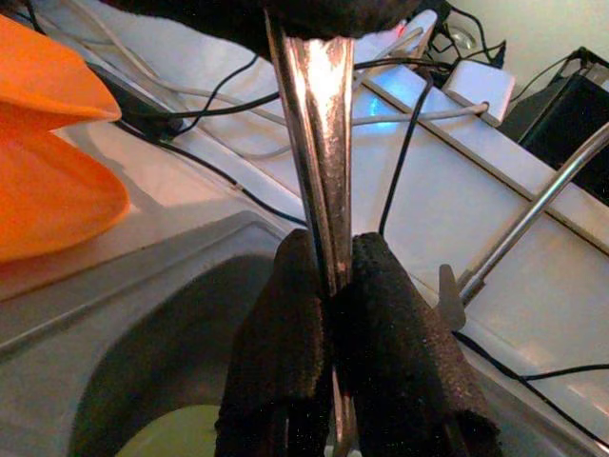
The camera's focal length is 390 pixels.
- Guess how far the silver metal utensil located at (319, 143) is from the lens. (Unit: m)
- 0.06 m
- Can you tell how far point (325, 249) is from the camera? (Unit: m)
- 0.07 m
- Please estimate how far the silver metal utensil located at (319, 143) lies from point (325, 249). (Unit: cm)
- 2 cm
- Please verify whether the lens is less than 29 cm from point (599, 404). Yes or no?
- no
